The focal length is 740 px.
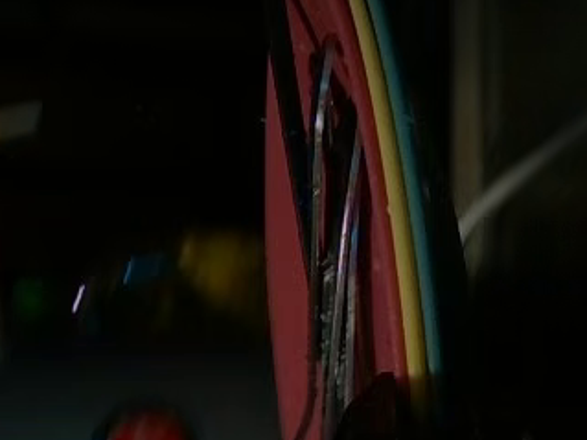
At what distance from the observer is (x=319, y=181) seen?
170mm

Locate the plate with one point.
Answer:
(368, 232)

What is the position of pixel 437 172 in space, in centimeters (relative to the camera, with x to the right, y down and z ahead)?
(2.0, -0.6, 10.1)

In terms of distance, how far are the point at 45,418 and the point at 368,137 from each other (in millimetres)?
284

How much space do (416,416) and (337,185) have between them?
0.255 feet

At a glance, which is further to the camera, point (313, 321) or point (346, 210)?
point (313, 321)

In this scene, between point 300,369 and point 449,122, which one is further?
point 449,122

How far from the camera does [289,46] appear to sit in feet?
0.62

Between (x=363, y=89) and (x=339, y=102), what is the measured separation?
46mm

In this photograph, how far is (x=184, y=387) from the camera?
13.97 inches

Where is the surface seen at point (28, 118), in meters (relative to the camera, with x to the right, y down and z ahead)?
(-0.112, -0.042, 0.332)

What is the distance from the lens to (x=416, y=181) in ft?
0.32

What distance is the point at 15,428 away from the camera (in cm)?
33.6

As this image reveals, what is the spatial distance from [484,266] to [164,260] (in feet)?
0.72

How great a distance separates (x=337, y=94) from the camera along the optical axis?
0.507 feet

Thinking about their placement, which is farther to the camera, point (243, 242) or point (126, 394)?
point (243, 242)

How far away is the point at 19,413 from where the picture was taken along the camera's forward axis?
0.34 meters

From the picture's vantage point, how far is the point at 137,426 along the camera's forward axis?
34.0cm
